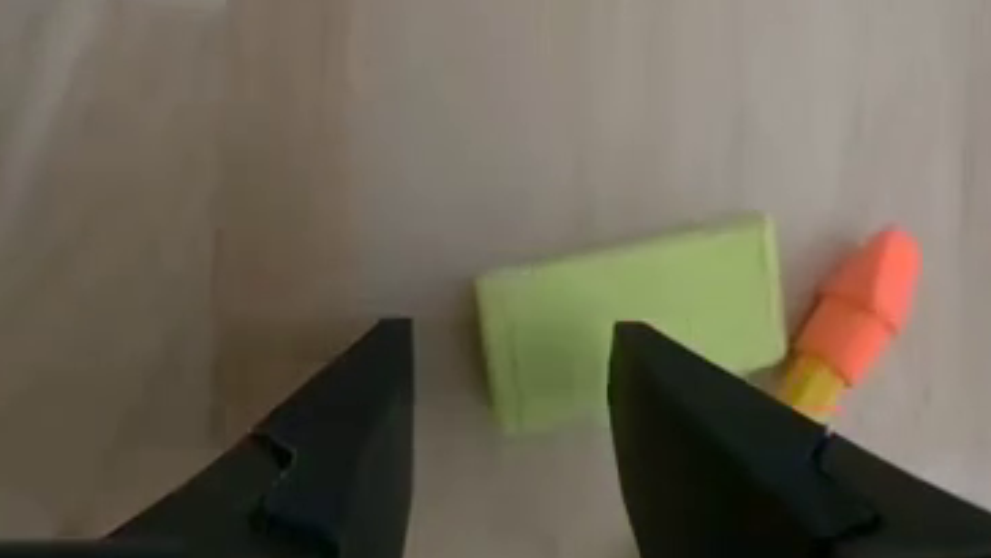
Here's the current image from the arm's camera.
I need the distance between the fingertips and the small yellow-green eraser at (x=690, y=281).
Approximately 2.7 centimetres.
